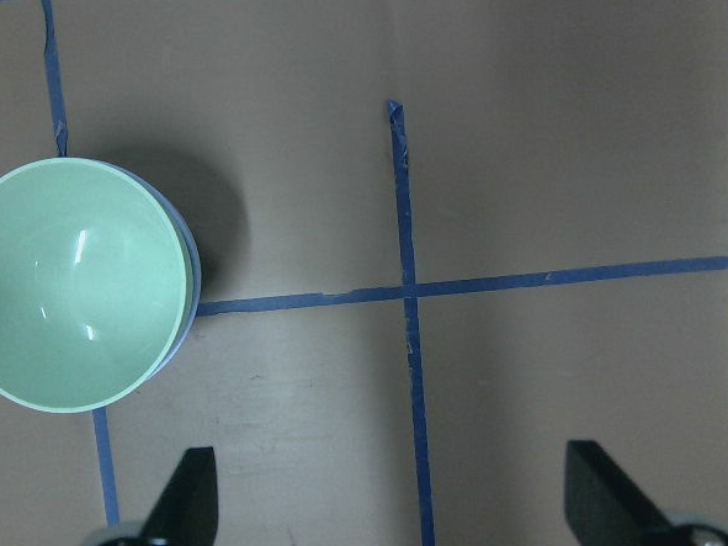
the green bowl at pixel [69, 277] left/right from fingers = left by 20.9 cm
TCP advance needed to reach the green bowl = 25.0 cm
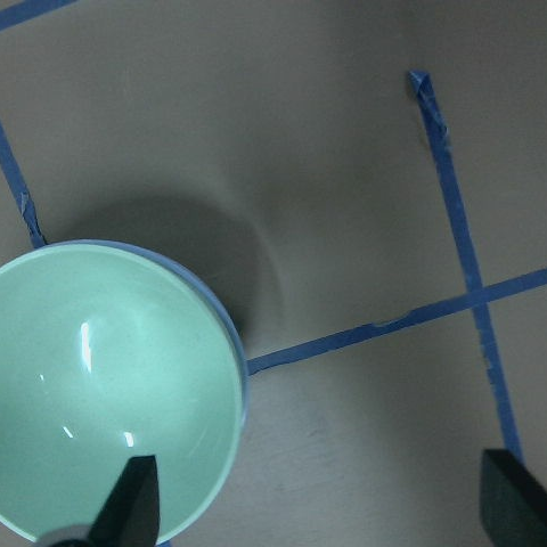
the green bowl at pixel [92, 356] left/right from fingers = left by 12.4 cm
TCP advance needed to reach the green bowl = 15.9 cm
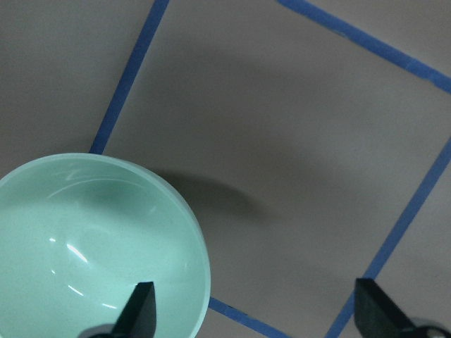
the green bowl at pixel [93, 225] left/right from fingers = left by 11.6 cm
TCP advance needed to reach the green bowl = 9.0 cm
